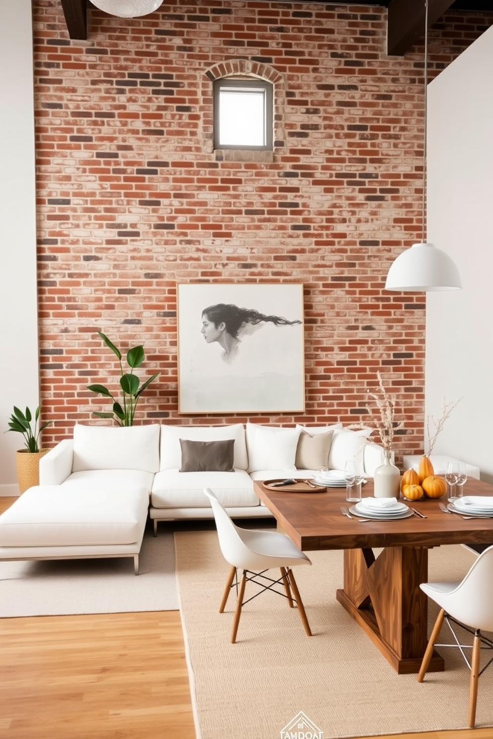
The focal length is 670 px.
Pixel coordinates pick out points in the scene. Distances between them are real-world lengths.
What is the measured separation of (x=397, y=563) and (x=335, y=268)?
3.98m

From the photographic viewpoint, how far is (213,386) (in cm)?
637

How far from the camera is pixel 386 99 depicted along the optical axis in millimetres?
6535

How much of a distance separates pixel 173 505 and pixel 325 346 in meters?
2.35

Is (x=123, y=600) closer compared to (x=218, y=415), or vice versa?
(x=123, y=600)

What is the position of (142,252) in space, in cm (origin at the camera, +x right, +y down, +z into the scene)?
(-99, -111, 633)

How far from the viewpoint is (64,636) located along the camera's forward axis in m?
3.36

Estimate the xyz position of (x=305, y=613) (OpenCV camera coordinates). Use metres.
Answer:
(0.30, 1.23, 3.36)

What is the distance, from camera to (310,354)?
653 centimetres

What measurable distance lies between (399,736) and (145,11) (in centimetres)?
339

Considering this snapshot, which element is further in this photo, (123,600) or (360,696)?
(123,600)

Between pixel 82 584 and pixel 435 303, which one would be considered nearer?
pixel 82 584

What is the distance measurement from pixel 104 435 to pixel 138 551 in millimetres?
1619

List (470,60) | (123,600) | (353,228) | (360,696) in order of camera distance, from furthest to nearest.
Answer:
(353,228) > (470,60) > (123,600) > (360,696)

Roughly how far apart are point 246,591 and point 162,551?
105 cm

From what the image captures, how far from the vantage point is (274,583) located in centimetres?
367

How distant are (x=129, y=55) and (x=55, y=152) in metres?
1.14

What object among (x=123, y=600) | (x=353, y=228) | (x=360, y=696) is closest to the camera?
(x=360, y=696)

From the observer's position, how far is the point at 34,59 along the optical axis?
6.14 metres

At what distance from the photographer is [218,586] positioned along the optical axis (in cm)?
401

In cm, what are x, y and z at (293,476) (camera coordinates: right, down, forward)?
(38, 86, 537)

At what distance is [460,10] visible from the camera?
6547 mm

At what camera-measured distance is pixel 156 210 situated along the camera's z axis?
20.7ft
